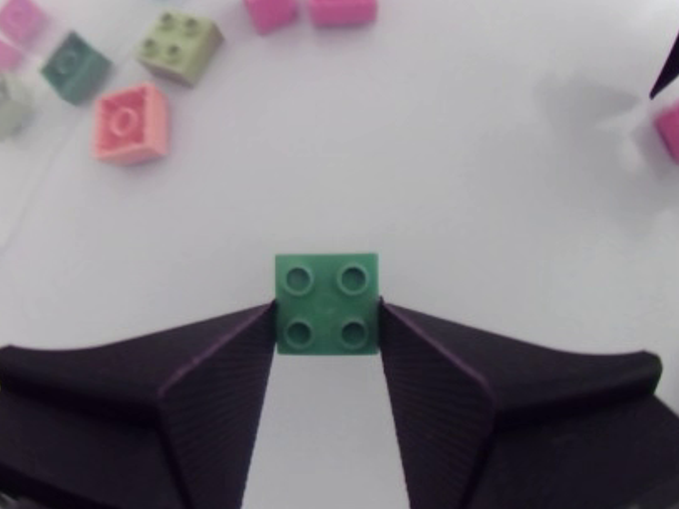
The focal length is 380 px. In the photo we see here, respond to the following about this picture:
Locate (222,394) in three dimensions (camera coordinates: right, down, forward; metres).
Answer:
(-0.022, 0.027, 0.066)

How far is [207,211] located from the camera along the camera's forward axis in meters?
0.163

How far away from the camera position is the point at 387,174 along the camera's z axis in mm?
161

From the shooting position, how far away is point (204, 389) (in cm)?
5.7

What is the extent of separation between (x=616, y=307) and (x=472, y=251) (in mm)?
90

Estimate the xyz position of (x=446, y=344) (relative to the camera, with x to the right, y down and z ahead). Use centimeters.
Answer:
(1.9, 1.7, 6.6)

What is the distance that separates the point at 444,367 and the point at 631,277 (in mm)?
164

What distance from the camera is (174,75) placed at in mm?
153

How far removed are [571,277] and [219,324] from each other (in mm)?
157

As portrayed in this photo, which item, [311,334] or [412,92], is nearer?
[311,334]

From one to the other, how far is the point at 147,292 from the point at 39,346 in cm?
9.3

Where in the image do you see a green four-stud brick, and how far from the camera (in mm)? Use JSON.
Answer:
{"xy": [327, 302], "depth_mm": 108}

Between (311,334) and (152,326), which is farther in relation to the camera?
(152,326)

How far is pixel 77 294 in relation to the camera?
6.51 inches

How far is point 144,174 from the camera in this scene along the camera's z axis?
0.165 meters

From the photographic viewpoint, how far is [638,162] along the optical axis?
0.156 m

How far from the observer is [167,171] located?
0.164 meters

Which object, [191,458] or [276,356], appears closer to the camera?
[191,458]
